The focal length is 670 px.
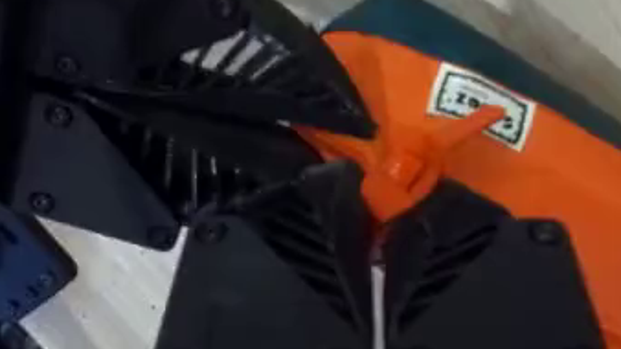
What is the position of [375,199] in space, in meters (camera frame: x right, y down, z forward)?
(0.019, 0.007, 0.192)

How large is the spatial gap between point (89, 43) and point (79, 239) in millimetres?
261

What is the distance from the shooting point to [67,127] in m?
0.19

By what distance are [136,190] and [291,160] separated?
45 millimetres

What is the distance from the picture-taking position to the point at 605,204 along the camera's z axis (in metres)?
0.22

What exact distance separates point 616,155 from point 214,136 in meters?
0.14

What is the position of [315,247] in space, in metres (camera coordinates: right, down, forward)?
(0.001, 0.017, 0.159)

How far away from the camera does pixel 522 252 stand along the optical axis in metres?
0.15

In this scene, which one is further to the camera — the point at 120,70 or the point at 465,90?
the point at 465,90

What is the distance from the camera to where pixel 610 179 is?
222mm

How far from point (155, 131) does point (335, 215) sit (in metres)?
0.06

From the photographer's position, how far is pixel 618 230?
0.22 meters

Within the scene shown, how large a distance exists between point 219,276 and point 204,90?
6.3cm

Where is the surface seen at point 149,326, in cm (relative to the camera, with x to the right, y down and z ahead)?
(-9.7, 9.2, 42.7)

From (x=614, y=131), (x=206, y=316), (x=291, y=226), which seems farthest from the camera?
(x=614, y=131)

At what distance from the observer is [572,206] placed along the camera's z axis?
0.22 metres

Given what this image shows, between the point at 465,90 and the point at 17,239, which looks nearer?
the point at 465,90

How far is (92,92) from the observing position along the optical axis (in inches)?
7.52

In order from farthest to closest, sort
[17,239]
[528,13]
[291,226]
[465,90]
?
[17,239] > [528,13] > [465,90] > [291,226]

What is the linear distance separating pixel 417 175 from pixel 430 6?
76 mm

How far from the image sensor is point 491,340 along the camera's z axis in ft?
0.41

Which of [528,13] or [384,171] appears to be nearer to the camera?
[384,171]

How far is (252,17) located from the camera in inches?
6.85
